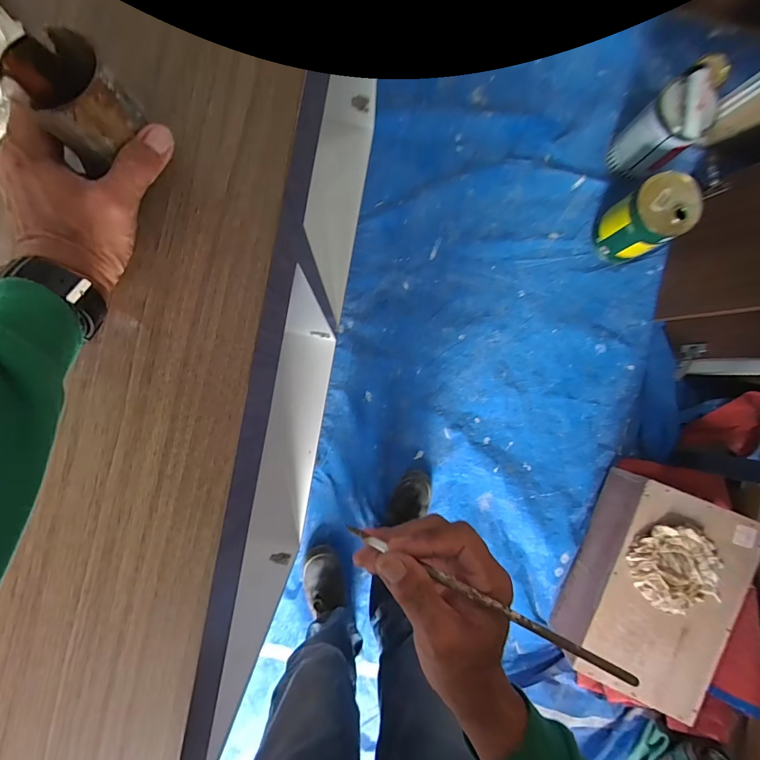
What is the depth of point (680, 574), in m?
0.873
